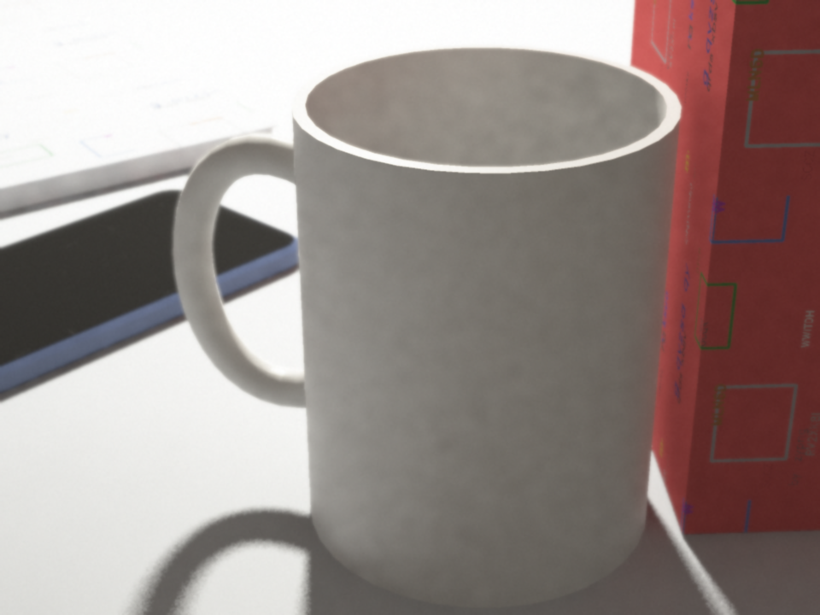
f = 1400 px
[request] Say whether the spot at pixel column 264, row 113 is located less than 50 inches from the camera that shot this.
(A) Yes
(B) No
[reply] A
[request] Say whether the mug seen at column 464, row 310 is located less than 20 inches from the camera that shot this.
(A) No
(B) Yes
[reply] B
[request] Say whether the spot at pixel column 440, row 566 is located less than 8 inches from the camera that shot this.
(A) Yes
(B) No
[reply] B
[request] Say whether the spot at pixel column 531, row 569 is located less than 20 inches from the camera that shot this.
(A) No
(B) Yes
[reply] B
